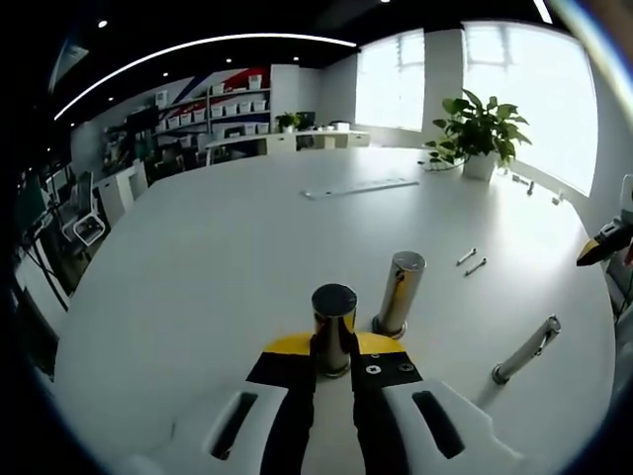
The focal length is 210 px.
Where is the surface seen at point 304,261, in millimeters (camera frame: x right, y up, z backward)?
(-25, -21, -210)

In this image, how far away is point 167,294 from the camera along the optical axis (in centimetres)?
15.7

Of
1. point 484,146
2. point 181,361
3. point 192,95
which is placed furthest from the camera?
point 192,95

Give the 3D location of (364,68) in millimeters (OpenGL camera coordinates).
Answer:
(701, 3423, -3057)

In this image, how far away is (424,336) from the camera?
13.3cm

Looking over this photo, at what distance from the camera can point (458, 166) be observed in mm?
767

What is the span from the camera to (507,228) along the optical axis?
0.963 ft

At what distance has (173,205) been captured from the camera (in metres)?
0.357

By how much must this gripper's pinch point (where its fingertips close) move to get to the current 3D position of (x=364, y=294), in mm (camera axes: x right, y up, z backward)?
(27, 13, -58)

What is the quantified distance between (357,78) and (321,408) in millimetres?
4662

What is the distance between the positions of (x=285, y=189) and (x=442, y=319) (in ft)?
1.179

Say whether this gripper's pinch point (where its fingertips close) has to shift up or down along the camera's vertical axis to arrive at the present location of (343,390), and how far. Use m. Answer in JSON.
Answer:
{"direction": "down", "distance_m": 0.032}

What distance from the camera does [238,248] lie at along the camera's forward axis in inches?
8.91

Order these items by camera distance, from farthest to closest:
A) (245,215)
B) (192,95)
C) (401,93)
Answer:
(192,95), (401,93), (245,215)

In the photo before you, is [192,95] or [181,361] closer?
[181,361]

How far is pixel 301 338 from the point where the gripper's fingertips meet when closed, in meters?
0.028

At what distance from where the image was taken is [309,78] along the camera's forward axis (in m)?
4.159

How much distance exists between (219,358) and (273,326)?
49mm

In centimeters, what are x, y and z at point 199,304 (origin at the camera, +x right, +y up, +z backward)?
(-11.5, -5.6, -15.3)

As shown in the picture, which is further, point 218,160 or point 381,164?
point 218,160

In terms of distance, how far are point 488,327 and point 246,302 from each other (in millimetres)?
211

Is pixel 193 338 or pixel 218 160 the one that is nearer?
pixel 193 338

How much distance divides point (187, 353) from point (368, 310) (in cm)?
14.6

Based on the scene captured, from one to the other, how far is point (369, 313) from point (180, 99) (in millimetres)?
5892

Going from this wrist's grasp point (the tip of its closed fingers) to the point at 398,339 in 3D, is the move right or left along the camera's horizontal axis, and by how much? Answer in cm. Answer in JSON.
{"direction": "right", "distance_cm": 4.6}

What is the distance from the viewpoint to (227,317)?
0.480 feet

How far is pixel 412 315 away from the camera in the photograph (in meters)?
0.152
